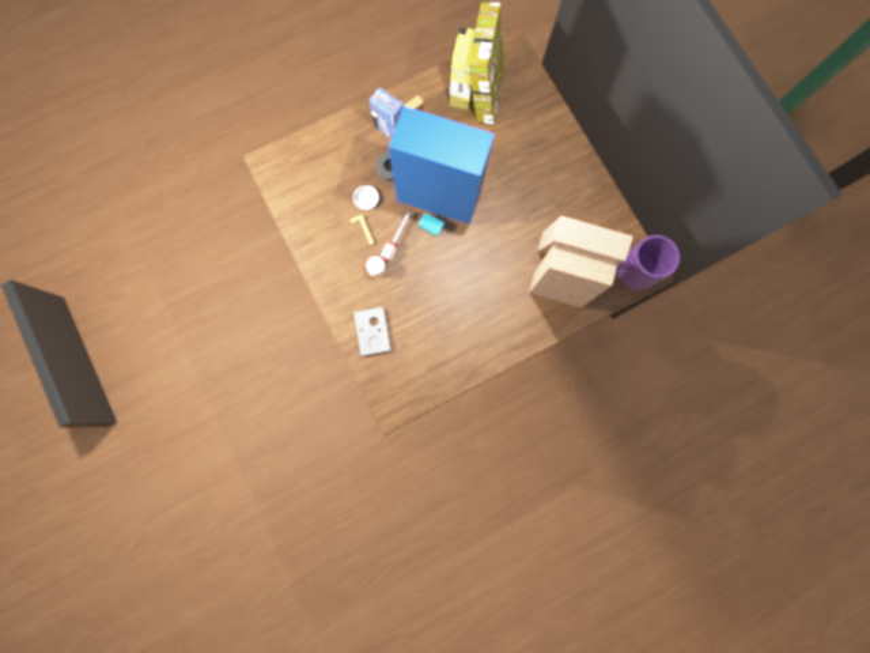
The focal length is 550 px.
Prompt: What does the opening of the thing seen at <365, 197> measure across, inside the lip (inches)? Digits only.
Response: 2.0

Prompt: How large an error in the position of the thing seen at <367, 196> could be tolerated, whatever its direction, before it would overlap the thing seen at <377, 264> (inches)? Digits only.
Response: 4.9

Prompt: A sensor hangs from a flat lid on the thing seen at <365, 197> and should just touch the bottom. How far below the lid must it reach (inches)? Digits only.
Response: 0.3

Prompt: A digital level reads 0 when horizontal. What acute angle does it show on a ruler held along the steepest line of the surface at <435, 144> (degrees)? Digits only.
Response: 0

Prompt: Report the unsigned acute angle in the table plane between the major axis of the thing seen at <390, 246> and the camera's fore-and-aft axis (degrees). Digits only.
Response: 22

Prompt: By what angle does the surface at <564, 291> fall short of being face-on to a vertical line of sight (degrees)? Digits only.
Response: 90

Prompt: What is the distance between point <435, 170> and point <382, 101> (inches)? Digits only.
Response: 10.4

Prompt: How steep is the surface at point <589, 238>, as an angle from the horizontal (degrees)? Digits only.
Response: 13

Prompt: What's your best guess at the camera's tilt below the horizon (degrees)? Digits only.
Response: 80

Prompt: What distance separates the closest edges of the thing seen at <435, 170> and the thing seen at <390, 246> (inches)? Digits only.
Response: 0.8

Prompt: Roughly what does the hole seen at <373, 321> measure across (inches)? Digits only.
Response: 0.9

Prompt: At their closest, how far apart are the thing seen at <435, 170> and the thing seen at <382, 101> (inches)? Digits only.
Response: 2.8

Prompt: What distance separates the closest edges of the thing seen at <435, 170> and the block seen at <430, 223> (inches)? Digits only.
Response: 0.5

